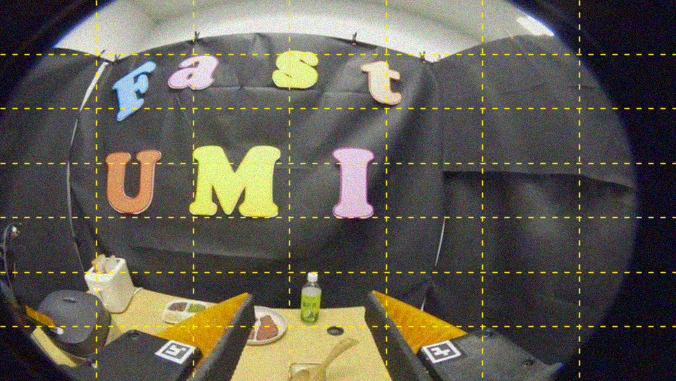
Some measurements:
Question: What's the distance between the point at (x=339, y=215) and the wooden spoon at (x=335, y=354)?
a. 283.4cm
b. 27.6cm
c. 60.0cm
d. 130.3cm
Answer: c

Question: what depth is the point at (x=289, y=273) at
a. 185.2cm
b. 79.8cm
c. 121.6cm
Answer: b

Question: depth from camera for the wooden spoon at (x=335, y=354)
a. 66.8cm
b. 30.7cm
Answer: b

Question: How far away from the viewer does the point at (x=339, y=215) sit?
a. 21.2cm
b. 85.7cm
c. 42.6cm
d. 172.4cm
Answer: b

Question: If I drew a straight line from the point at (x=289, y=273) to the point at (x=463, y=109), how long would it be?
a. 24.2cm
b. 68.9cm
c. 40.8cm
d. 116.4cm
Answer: d

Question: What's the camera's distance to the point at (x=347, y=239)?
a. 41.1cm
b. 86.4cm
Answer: b

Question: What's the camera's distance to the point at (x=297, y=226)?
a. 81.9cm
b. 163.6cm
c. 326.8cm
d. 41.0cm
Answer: a

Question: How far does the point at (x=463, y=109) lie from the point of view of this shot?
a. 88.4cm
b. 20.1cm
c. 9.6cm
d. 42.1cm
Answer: a

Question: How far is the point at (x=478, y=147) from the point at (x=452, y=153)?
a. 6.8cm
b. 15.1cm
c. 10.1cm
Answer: b

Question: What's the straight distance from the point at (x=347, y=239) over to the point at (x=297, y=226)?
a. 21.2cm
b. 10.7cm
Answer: a

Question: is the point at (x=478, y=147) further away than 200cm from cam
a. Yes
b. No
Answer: b

